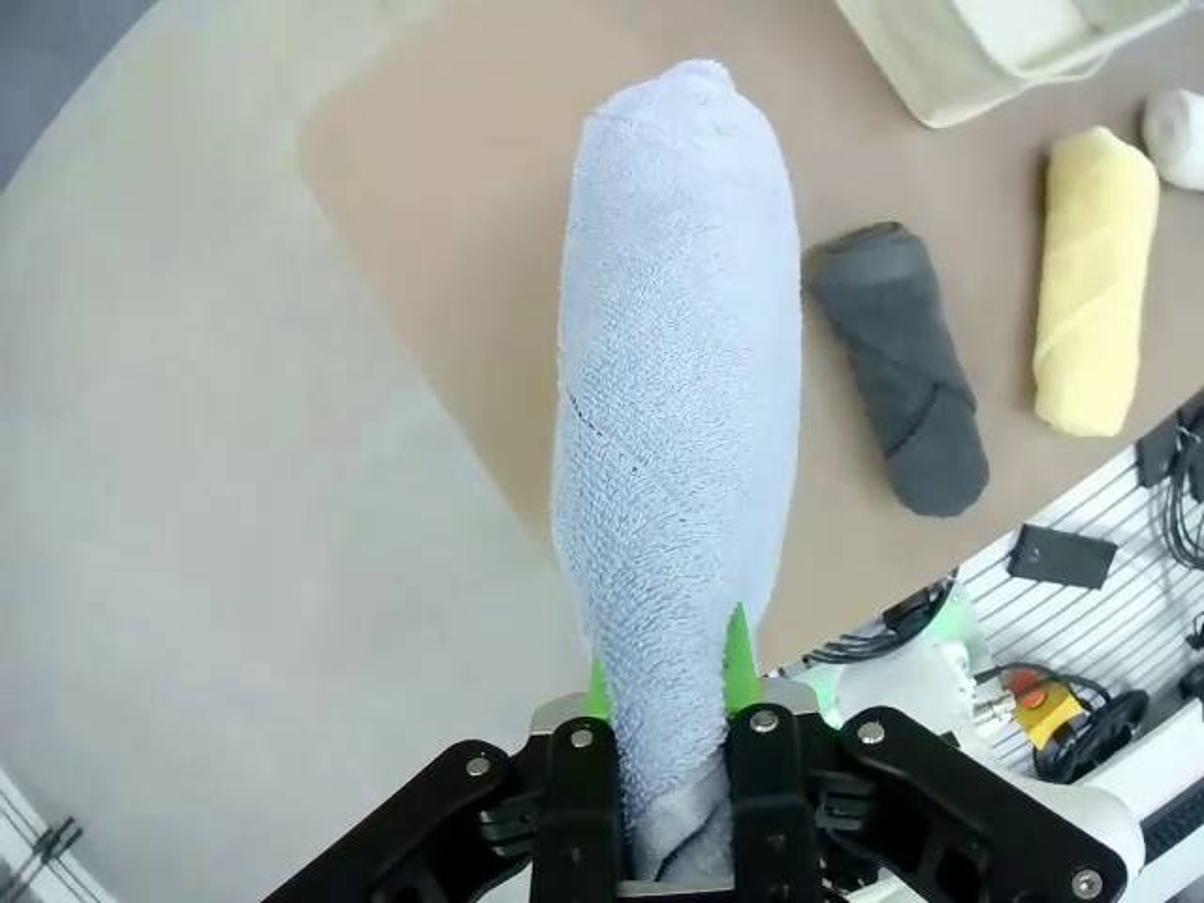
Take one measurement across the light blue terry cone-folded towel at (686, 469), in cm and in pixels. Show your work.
True size ≈ 5.4 cm
Edges: (555, 465), (792, 474)
Size in the image = √((792 − 555)² + (474 − 465)²) = 237 px
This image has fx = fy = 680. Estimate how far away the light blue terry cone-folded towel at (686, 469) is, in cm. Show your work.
Distance = focal length × true size ÷ size in the image = 680 × 5.4 ÷ 237 = 15.5 cm
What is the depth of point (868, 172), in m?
0.440
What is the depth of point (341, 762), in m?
1.706
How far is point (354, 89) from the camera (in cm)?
44.8
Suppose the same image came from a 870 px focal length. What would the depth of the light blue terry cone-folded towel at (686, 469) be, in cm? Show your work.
Distance = focal length × true size ÷ size in the image = 870 × 5.4 ÷ 237 = 19.8 cm
